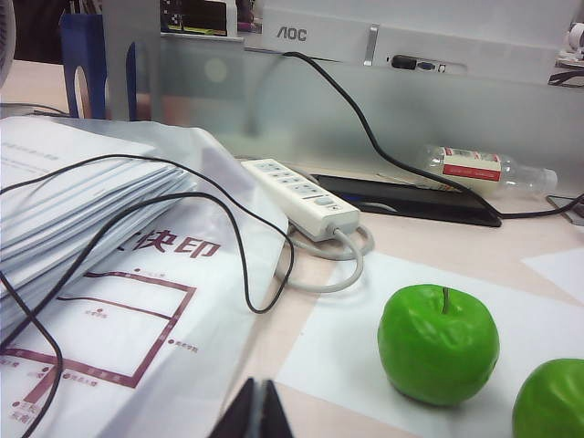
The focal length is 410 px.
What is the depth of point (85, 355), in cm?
26.3
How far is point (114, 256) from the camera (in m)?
0.353
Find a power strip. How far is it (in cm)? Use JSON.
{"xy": [311, 207], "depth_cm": 45.0}
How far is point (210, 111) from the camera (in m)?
0.657
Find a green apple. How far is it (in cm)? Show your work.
Pixel: (436, 333)
Endpoints: (421, 401), (453, 289)
Size in pixels = sqrt((453 - 421)**2 + (401 - 289)**2) = 116 px
Actual size ~ 7.8 cm
Depth = focal length * actual size / size in pixels = 410 * 7.8 / 116 = 27.6 cm
